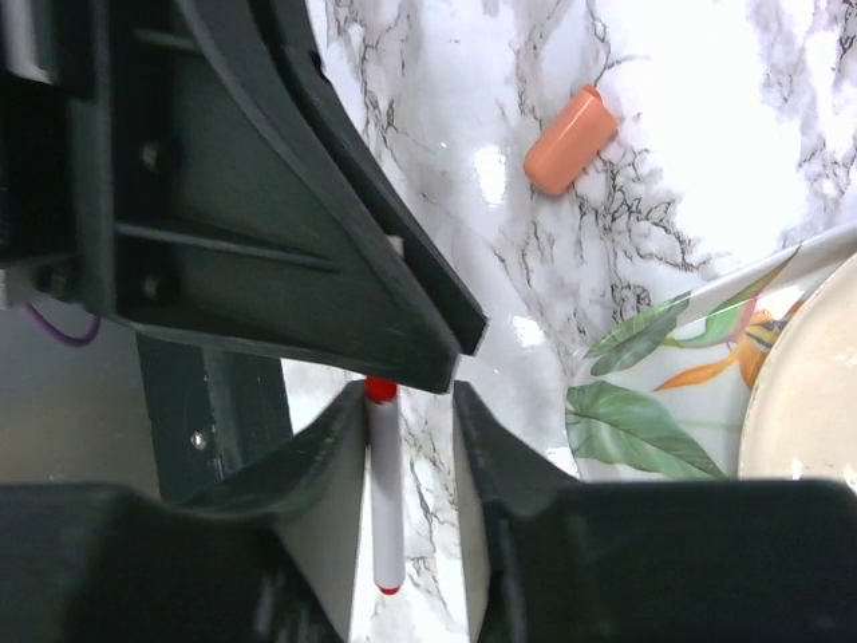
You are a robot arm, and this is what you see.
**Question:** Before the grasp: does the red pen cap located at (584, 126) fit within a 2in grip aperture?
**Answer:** Yes

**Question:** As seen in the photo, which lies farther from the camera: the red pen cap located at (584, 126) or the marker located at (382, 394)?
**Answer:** The red pen cap

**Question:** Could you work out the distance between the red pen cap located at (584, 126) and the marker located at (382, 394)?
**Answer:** 14.8cm

